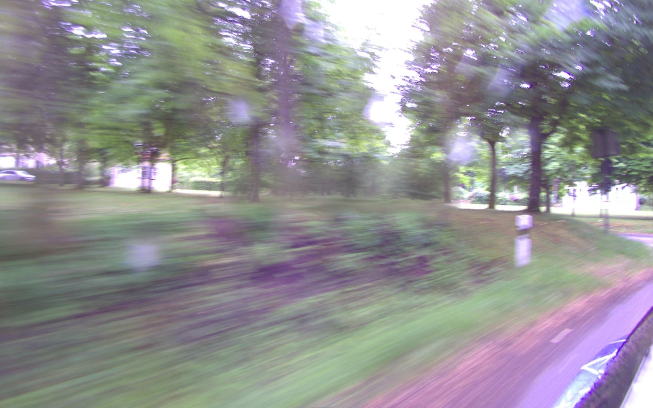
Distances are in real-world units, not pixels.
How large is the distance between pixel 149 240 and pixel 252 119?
2.10 metres

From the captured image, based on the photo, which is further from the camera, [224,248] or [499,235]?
[499,235]

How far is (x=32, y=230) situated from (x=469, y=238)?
8.04m

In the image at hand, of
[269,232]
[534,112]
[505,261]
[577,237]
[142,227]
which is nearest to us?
[142,227]

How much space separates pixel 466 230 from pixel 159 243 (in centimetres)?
701

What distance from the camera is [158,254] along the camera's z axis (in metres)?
4.37

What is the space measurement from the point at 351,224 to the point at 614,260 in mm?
6686

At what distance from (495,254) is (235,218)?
223 inches

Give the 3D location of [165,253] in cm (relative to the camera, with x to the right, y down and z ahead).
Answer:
(-200, 66, 432)

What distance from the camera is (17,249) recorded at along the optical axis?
3.51 m

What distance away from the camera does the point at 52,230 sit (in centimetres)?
368

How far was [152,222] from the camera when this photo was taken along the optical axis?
4.87 metres

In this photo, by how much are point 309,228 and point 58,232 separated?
3.68m

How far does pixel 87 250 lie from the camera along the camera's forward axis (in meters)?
3.92

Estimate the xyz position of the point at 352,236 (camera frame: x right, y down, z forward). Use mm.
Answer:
(584, 666, 6434)

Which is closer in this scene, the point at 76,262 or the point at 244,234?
the point at 76,262

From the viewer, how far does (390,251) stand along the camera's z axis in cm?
665

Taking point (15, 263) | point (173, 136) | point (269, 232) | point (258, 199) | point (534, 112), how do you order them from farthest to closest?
point (173, 136) > point (534, 112) > point (258, 199) > point (269, 232) > point (15, 263)

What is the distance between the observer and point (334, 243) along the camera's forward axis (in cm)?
615

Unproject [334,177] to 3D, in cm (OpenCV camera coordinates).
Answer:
(123, -222, 3476)

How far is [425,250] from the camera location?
7219mm

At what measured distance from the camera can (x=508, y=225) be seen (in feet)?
31.1

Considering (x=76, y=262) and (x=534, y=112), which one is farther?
(x=534, y=112)
